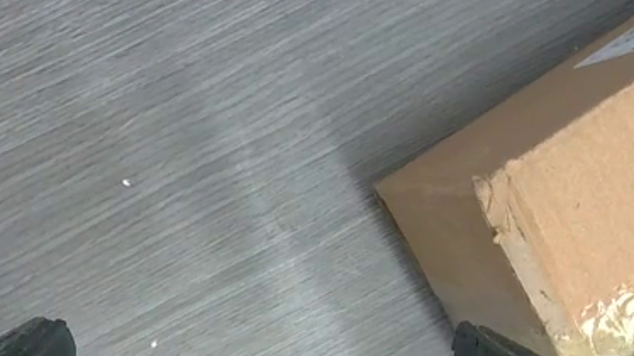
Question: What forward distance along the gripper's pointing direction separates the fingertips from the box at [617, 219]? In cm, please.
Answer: 6.2

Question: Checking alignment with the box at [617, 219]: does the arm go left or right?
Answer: right

